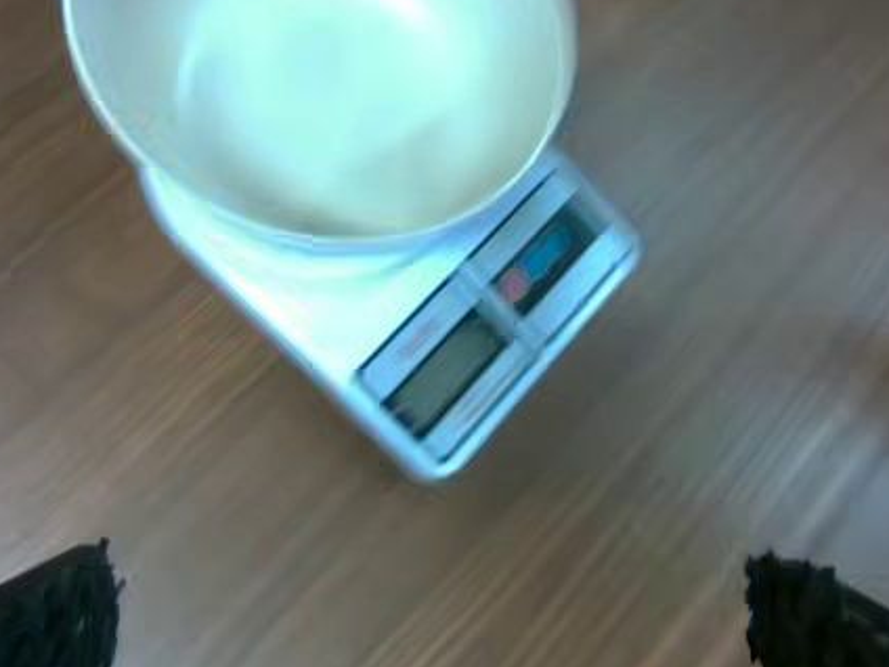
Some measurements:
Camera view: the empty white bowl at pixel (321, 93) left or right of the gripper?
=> Hmm, left.
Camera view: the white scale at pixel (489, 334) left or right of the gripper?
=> Hmm, right.
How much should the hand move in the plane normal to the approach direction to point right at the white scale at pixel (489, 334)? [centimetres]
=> Aligning the claw with the white scale at pixel (489, 334) in the gripper's frame takes 1.9 centimetres to the right and 5.8 centimetres down.
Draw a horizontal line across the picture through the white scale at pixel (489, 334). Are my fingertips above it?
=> No.
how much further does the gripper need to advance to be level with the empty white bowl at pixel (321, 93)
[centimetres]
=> That'd be 23.1 centimetres.
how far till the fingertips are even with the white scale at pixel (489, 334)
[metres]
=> The white scale at pixel (489, 334) is 0.206 metres ahead.
